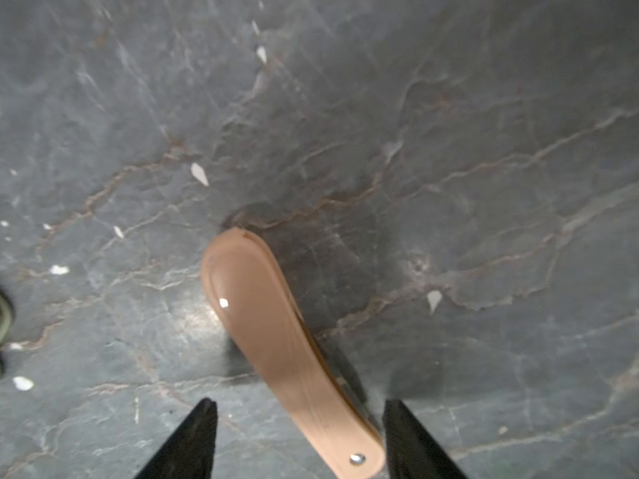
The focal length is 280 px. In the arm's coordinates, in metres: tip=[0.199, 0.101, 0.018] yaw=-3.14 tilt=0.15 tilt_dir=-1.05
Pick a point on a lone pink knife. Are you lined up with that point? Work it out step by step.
Lone pink knife: at (278, 343)
Where the gripper would land: (305, 411)
Error right in the picture ≈ -0.009 m
Error up in the picture ≈ 0.025 m
Picture right, in the arm's axes = (cos(yaw), sin(yaw)) = (cos(-3.14), sin(-3.14)) = (-1.000, -0.002)
Picture up, in the arm's axes = (-sin(yaw), cos(yaw)) = (0.002, -1.000)
Move = error right * picture right + error up * picture up = -0.009 * (-1.000, -0.002) + 0.025 * (0.002, -1.000) = (0.009, -0.025) m
Goal = tip + move = (0.199, 0.101) + (0.009, -0.025) = (0.208, 0.076) m
Distance to move = sqrt(0.009^2 + (-0.025)^2) = 0.027 m
Lined up (within 0.02 m)? 0.027 >= 0.02, so no
